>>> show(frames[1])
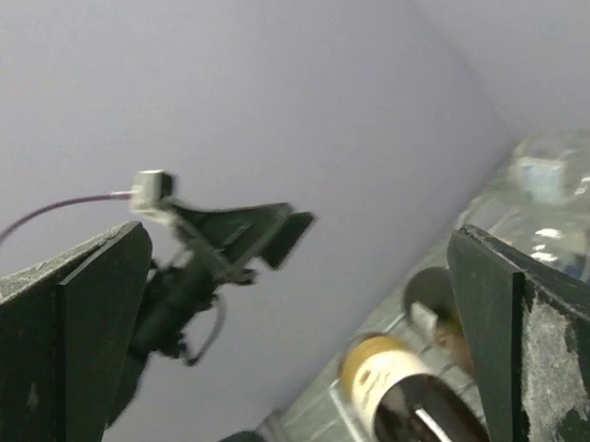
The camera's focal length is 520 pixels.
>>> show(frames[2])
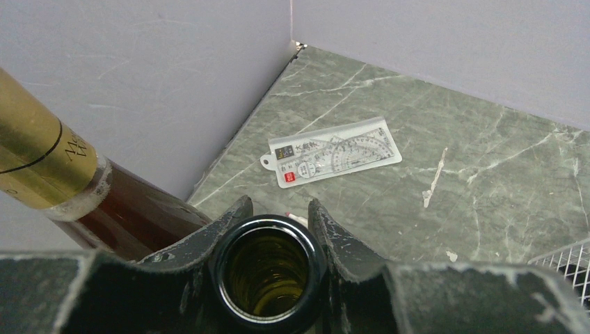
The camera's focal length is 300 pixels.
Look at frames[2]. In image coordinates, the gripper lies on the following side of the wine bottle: right.
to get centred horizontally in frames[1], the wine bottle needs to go left.
